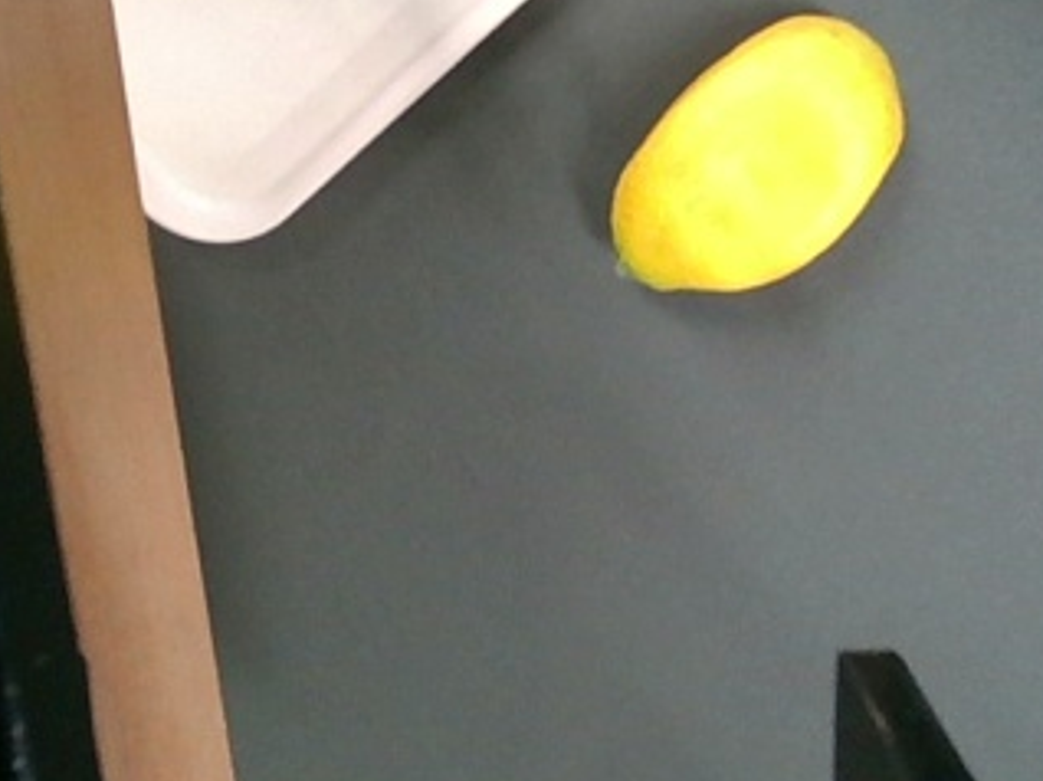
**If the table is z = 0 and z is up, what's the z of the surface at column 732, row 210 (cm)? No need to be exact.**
It's 4 cm up.

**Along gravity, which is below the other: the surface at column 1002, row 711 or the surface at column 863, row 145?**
The surface at column 1002, row 711 is lower.

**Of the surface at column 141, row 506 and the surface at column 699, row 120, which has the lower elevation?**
The surface at column 699, row 120 is lower.

